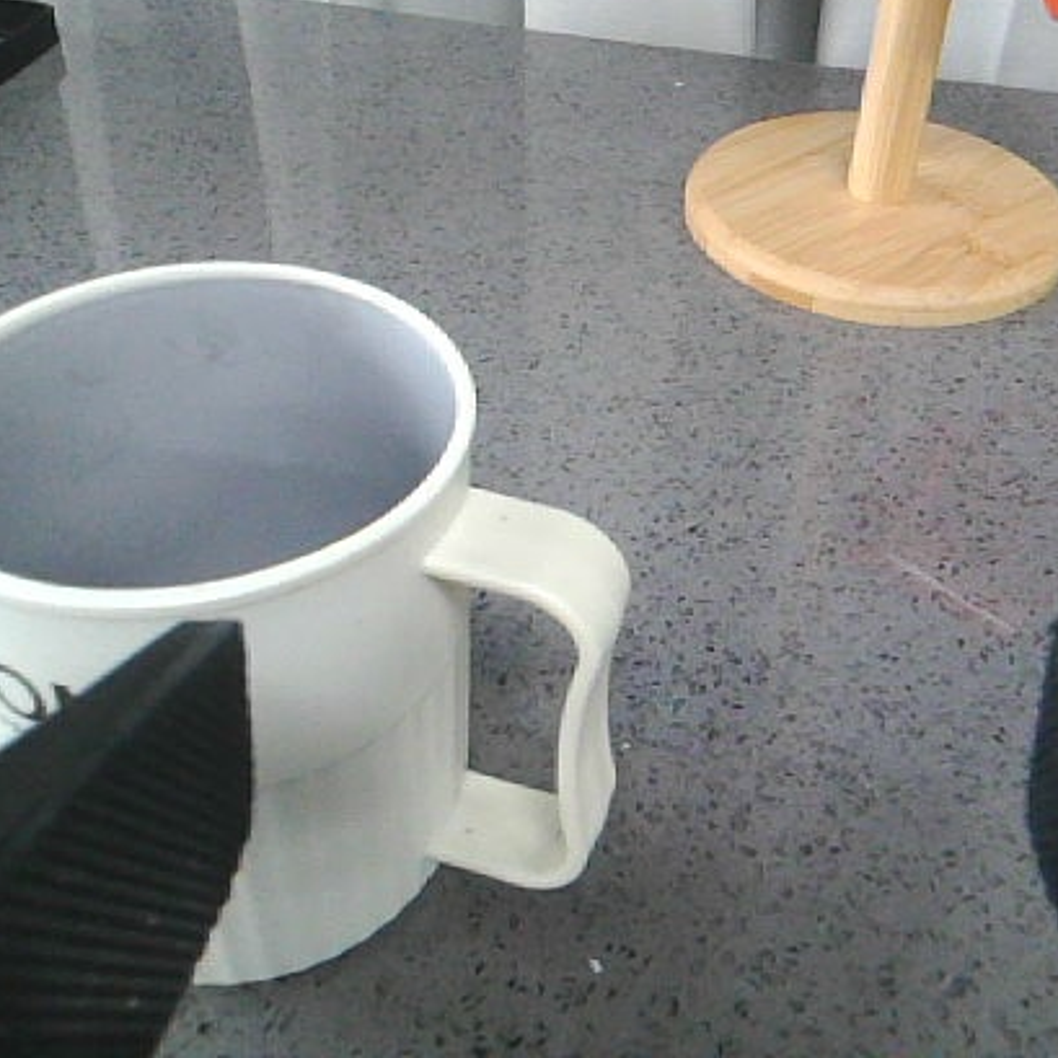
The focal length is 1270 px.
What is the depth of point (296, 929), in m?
0.212
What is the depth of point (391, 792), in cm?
20.6
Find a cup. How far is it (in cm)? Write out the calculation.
Pixel: (148, 451)
Edges: (31, 303), (485, 873)
Span in pixels = √((485 - 31)² + (873 - 303)²) = 729 px
True span ≈ 12.2 cm
Distance = focal length · true span / span in pixels = 1270 · 12.2 / 729 = 21.3 cm
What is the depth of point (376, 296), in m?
0.215
